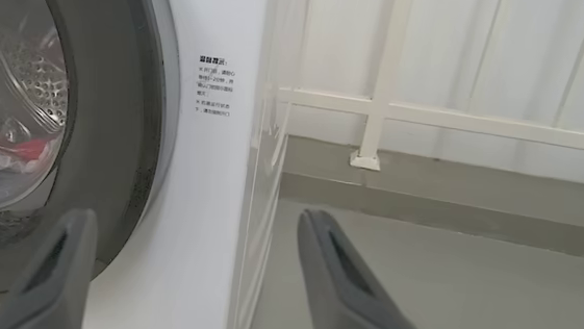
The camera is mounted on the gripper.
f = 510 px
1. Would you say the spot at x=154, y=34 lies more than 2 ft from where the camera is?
nope
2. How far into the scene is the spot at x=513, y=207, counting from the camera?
approximately 4.3 ft
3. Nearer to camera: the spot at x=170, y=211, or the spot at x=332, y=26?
the spot at x=170, y=211
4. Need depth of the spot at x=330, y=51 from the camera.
approximately 4.7 ft
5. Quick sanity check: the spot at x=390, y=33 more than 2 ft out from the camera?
yep
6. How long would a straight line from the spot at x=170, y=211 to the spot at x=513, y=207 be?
approximately 3.5 ft
